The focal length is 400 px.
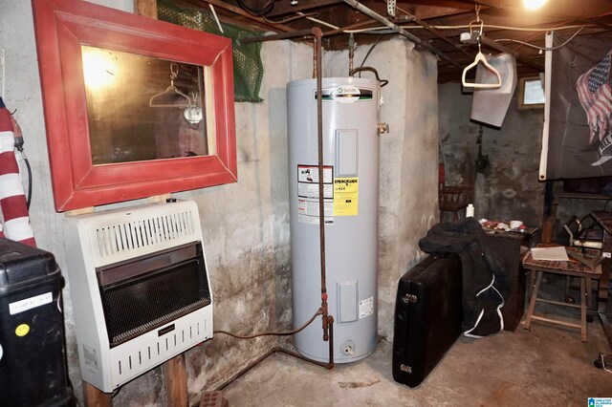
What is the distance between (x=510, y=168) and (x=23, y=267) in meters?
5.54

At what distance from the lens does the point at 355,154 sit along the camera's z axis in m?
2.41

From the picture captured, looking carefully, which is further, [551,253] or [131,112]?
[551,253]

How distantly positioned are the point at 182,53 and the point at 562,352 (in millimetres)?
3100

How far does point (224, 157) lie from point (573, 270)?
2665 mm

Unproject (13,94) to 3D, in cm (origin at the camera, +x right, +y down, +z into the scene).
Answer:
(-103, -39, 142)

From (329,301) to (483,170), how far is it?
3.89 m

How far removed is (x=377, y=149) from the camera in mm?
2549

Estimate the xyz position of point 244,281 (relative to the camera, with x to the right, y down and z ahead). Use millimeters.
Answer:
(-388, 490, 2527)

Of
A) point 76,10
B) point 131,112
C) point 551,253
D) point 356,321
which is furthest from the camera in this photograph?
point 551,253

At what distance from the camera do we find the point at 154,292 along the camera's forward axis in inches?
67.4

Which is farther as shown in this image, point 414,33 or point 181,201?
point 414,33

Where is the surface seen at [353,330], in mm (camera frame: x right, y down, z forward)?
(311, 831, 2639)

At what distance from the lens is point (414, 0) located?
2.17m

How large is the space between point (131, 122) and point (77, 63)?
0.32 meters

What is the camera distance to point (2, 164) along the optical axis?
4.31 ft

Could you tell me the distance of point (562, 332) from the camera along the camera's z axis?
3.11m

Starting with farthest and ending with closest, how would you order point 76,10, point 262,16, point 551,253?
point 551,253
point 262,16
point 76,10

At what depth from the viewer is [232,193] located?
7.75 feet

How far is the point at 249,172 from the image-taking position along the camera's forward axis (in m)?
2.47

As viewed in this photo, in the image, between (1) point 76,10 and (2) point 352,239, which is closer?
(1) point 76,10

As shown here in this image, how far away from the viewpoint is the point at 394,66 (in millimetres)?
2711

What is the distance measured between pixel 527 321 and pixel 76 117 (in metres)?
3.32
